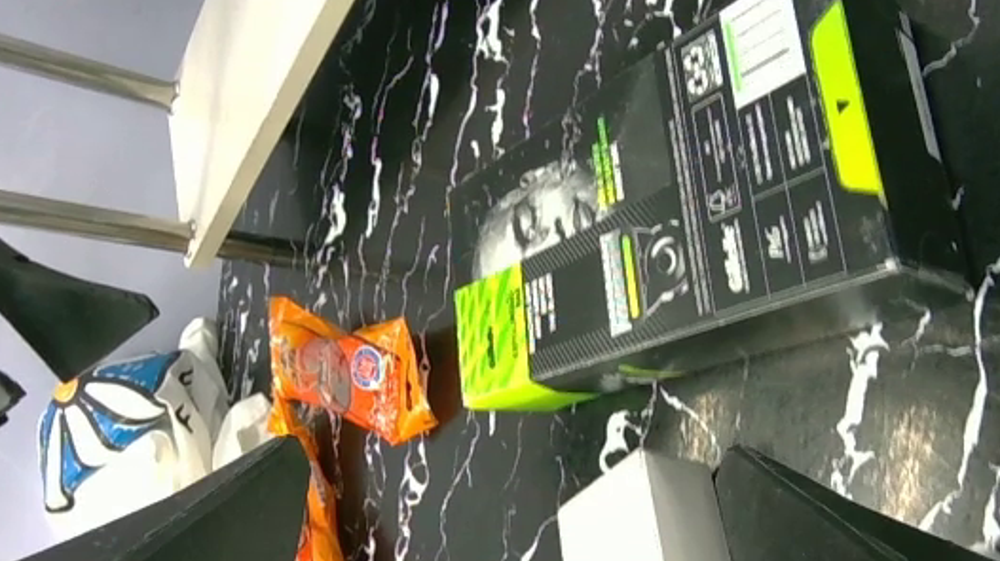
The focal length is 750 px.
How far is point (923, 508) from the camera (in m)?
0.22
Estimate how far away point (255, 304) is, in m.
0.65
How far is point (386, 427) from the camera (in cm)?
42.8
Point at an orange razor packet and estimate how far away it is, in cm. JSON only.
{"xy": [357, 374], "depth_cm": 43.6}
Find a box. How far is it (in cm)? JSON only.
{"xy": [740, 201], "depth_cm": 21.5}
